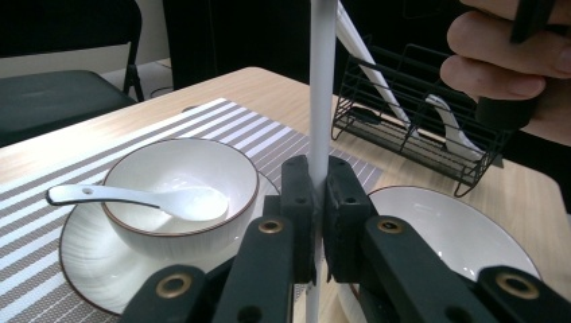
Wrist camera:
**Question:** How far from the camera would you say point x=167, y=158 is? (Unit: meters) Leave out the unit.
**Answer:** 0.265

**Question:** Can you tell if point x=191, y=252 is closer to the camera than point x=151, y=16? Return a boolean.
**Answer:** True

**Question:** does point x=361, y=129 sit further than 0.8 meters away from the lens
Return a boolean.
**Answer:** False

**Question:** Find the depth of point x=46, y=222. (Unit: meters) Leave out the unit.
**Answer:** 0.264

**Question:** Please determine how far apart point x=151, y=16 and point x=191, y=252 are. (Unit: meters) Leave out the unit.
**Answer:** 2.030

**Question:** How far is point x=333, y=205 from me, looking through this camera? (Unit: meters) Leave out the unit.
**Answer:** 0.080

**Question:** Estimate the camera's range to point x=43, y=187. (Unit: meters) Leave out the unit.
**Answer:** 0.295

